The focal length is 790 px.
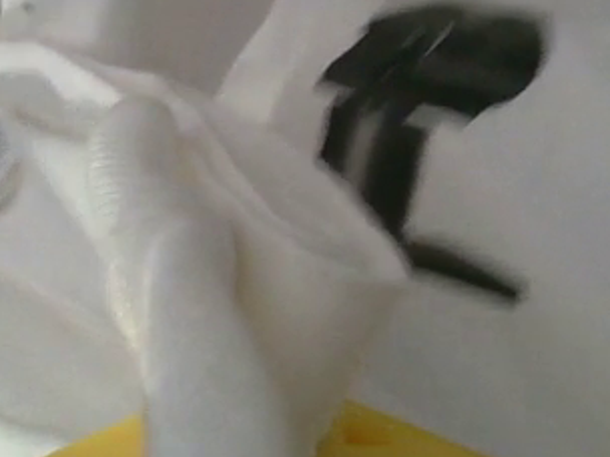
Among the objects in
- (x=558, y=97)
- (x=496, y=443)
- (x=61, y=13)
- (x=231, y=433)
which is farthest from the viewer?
(x=558, y=97)

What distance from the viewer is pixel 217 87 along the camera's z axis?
333mm

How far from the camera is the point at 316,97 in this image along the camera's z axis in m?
0.282

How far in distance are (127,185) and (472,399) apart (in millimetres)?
158

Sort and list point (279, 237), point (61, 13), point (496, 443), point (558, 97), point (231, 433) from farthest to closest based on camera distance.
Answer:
point (558, 97) > point (496, 443) > point (61, 13) > point (279, 237) > point (231, 433)

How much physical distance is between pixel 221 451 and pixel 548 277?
17.4cm

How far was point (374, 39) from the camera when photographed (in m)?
0.245

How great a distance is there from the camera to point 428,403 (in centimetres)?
22.9

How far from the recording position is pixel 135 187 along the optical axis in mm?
87

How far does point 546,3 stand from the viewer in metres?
0.254

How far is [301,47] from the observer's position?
0.299 meters

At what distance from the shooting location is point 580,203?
0.224 m

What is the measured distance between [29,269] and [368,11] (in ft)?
0.625

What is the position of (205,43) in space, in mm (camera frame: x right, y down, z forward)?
(-45, -84, 350)

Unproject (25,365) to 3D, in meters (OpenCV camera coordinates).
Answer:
(-0.046, 0.022, 0.130)

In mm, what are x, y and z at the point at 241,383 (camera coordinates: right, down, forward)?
(-5, 13, 68)

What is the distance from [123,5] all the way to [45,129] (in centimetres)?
3.2

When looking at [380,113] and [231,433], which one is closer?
[231,433]

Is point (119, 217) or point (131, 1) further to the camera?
point (131, 1)

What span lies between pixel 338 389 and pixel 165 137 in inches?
1.44

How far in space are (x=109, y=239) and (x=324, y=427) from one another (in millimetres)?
30

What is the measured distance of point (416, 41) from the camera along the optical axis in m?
0.235

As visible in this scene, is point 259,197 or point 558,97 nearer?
point 259,197
